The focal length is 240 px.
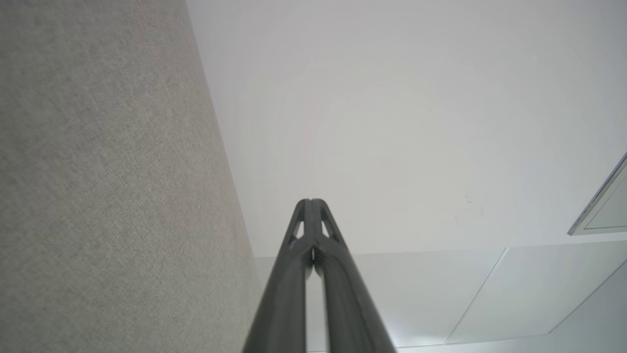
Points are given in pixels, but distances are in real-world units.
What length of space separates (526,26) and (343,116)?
36.4cm

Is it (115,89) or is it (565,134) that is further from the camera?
(565,134)

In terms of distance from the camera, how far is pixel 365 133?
22.10 inches

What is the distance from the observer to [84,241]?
14.7 centimetres

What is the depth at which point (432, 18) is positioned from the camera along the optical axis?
0.421 meters

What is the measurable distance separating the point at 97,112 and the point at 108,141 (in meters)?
0.021

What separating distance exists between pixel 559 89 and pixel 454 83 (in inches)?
8.73

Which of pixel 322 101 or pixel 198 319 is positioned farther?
pixel 322 101

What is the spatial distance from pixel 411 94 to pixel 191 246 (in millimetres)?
483

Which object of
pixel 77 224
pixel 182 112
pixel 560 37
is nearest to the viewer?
pixel 77 224

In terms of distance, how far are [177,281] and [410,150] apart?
0.525 meters

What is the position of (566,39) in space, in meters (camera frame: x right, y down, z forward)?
(0.475, -0.239, 0.410)

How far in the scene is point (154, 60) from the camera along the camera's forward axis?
22.7cm

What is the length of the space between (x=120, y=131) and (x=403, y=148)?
21.16 inches

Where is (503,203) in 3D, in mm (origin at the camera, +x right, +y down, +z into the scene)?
(519, 93, 625)

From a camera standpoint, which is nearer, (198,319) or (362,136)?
(198,319)

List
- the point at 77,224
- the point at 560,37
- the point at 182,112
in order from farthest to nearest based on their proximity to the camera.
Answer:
the point at 560,37, the point at 182,112, the point at 77,224

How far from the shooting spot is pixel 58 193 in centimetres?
13.1

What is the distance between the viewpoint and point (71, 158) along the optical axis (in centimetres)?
14.0

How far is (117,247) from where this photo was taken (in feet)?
0.562

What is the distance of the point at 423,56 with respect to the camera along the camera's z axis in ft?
1.494

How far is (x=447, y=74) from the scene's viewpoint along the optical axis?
1.487 feet

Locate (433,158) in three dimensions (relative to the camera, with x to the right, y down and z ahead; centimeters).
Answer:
(29.5, -2.5, 56.9)
